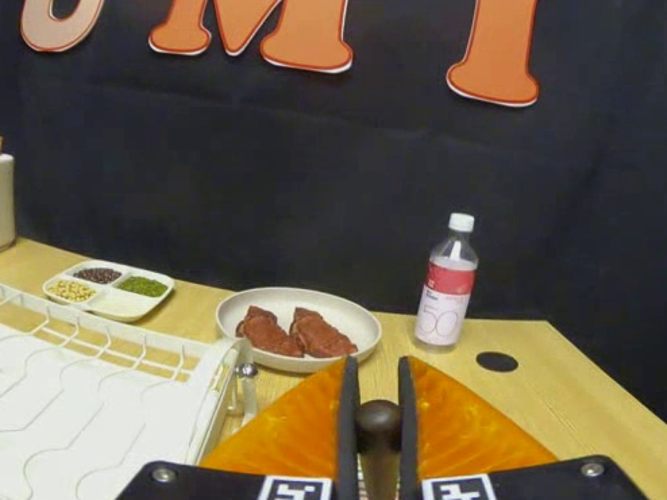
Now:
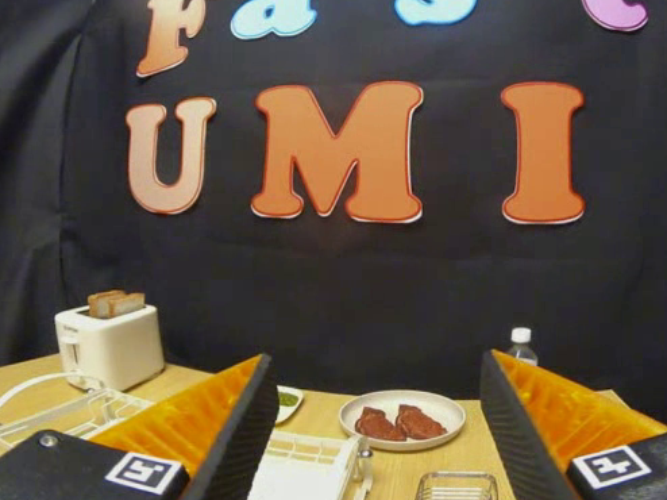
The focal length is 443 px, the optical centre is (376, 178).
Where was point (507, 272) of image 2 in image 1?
[444, 152]
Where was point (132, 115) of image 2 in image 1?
out of view
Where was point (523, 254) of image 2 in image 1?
[464, 135]
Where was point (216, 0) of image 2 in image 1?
out of view
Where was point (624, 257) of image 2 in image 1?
[576, 158]
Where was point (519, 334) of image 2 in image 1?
[458, 221]
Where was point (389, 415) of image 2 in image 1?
[282, 320]
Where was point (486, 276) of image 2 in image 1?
[419, 153]
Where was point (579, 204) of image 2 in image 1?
[534, 89]
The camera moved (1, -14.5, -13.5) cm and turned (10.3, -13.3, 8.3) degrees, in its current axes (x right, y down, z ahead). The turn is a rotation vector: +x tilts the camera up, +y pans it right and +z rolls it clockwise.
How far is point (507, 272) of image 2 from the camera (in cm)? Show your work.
Same point in image 1: (444, 152)
Lens distortion: too large to triangulate
Depth ≈ 74.0 cm
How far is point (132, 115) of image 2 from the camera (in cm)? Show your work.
Same point in image 1: out of view, so can't triangulate
Depth ≈ 98.5 cm
